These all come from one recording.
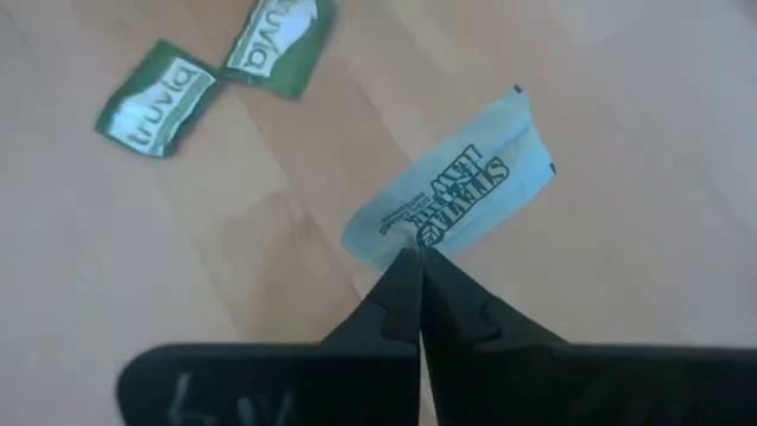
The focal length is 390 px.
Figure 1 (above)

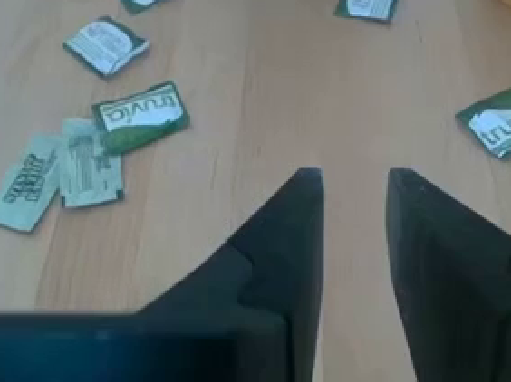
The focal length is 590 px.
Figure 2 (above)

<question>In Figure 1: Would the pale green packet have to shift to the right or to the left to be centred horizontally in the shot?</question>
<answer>right</answer>
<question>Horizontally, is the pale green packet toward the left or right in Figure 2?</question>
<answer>left</answer>
